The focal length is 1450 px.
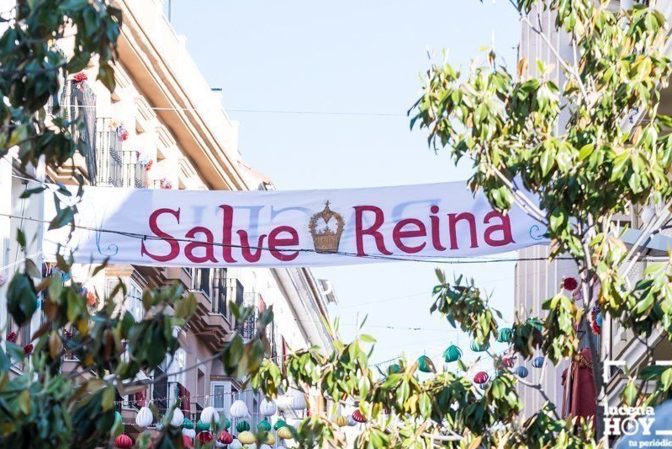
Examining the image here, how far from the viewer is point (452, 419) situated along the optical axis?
1182cm

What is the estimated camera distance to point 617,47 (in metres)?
11.9

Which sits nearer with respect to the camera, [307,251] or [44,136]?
[44,136]

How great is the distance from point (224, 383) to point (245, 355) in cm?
3713

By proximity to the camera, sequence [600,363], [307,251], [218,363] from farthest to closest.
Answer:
1. [218,363]
2. [307,251]
3. [600,363]

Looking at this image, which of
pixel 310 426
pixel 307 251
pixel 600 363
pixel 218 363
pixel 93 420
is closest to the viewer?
pixel 93 420

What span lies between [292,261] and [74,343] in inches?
315

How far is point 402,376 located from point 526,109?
233 cm

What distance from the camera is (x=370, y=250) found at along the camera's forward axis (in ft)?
47.4

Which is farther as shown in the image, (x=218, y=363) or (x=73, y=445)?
(x=218, y=363)

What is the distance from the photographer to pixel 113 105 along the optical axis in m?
30.8

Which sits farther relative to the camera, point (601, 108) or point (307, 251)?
point (307, 251)

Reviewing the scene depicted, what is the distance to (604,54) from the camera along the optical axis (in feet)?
39.0

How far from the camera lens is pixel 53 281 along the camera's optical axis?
5.95 metres

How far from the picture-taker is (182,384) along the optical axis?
37.1m

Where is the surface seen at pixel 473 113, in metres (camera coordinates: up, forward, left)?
(0.88, 11.51, -1.09)

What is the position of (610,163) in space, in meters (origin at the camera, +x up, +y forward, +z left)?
(0.45, 10.85, -2.05)

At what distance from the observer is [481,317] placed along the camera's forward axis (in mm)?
12196

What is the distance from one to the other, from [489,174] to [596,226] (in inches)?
37.8

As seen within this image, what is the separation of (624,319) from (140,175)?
21563mm

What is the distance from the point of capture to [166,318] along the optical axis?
592 cm

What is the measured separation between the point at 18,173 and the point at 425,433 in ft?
37.0

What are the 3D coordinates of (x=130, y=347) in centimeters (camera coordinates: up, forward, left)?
(-50, 592, 84)
